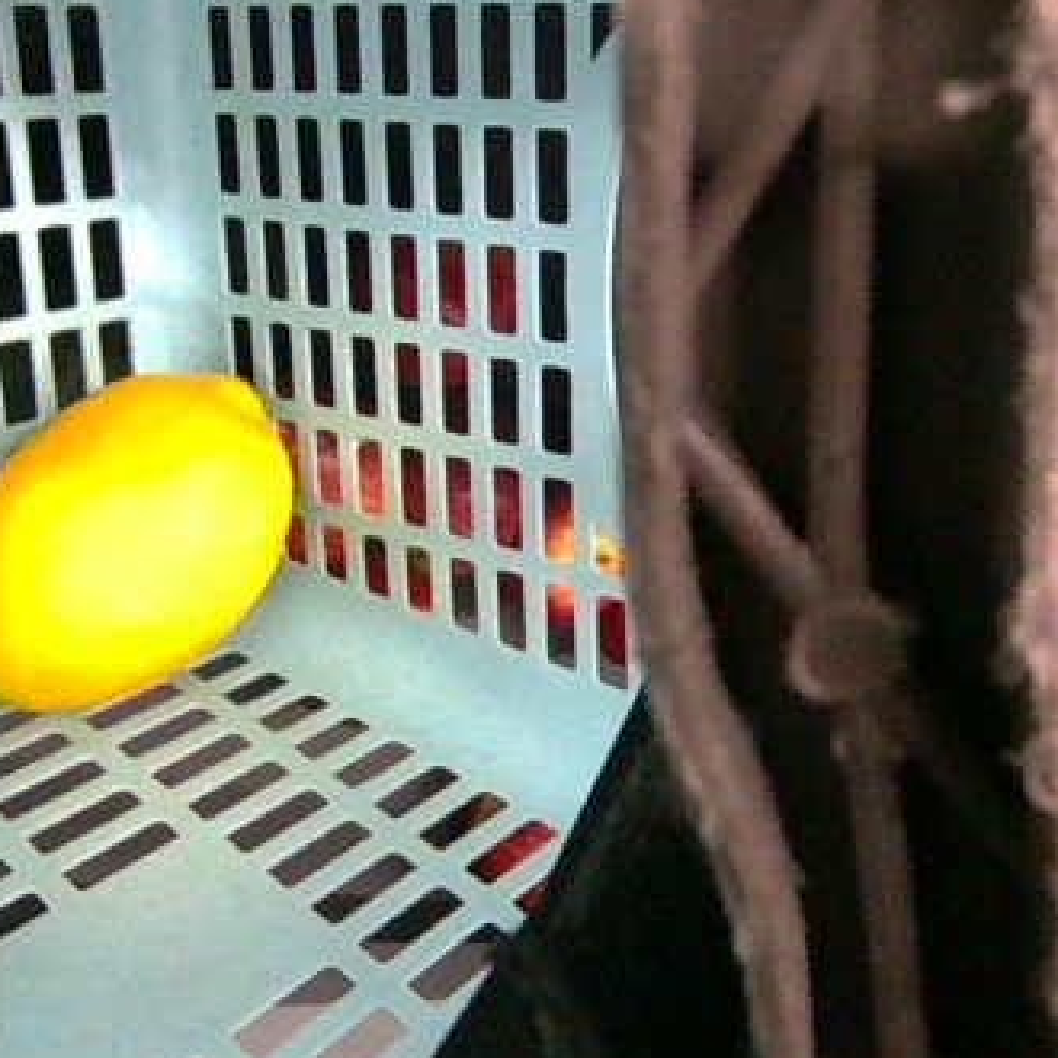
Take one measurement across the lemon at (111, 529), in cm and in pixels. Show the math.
Physical span: about 6.8 cm
Edges: (51, 418), (186, 666)
Apparent span = sqrt((186 - 51)^2 + (666 - 418)^2) = 282 px
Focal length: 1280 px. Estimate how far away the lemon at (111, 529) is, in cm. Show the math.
Distance = focal length * physical span / apparent span = 1280 * 6.8 / 282 = 30.9 cm
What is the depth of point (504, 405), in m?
0.286
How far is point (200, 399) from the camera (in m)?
0.319
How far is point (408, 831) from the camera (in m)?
0.273
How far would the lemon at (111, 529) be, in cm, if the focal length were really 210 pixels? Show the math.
Distance = focal length * physical span / apparent span = 210 * 6.8 / 282 = 5.1 cm
